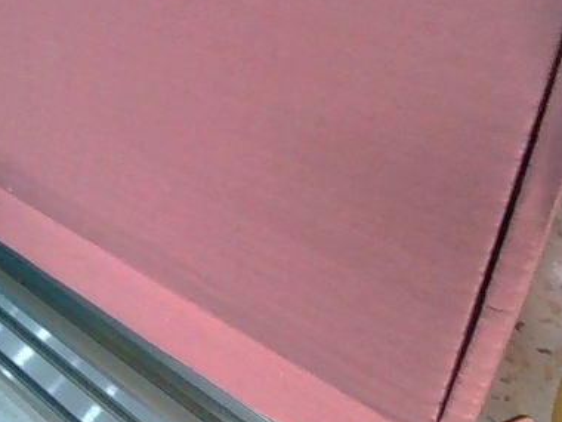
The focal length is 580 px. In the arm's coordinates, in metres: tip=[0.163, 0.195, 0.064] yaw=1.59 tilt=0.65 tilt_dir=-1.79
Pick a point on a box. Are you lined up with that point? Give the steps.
Box: at (255, 58)
Spot straight below the gripper: (353, 318)
Error right in the picture ≈ -0.024 m
Error up in the picture ≈ 0.049 m
Picture right, in the arm's axes = (cos(yaw), sin(yaw)) = (cos(1.59), sin(1.59)) = (-0.019, 1.000)
Picture up, in the arm's axes = (-sin(yaw), cos(yaw)) = (-1.000, -0.019)
Move = error right × picture right + error up × picture up = -0.024 × (-0.019, 1.000) + 0.049 × (-1.000, -0.019) = (-0.049, -0.025) m
Target = tip + move = (0.163, 0.195) + (-0.049, -0.025) = (0.114, 0.170) m
Distance to move = √((-0.049)² + (-0.025)²) = 0.055 m
Lined up (within 0.02 m)? 0.055 ≥ 0.02, so no
